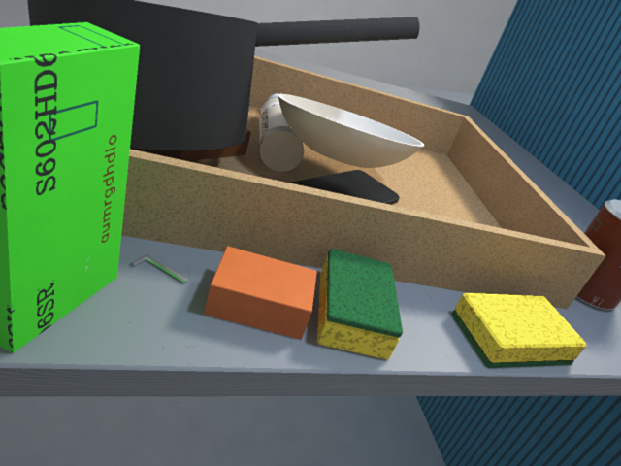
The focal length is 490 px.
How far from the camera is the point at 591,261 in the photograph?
48.7 centimetres

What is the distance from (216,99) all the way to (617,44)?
78.9cm

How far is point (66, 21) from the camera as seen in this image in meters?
0.391

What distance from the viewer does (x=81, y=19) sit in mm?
387

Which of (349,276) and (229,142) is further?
(229,142)

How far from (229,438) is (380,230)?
32.64 inches

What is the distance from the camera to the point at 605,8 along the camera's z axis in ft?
2.894

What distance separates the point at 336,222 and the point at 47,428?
0.889 metres

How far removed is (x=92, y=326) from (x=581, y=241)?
471mm

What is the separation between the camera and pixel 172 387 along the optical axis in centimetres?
33.2

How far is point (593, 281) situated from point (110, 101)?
512 millimetres

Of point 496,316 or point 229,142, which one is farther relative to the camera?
point 229,142

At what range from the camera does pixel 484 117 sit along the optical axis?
118.0 centimetres

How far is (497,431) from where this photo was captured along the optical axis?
102.2 centimetres

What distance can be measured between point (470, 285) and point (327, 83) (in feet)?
1.349

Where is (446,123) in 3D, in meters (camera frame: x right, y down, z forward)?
(0.230, -0.184, 0.807)

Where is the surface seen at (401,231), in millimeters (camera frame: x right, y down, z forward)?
(84, -1, 444)

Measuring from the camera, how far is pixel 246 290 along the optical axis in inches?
14.11

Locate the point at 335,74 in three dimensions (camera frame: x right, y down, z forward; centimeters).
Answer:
(5.7, -35.9, 110.1)

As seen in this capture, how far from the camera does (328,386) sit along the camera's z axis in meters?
0.366
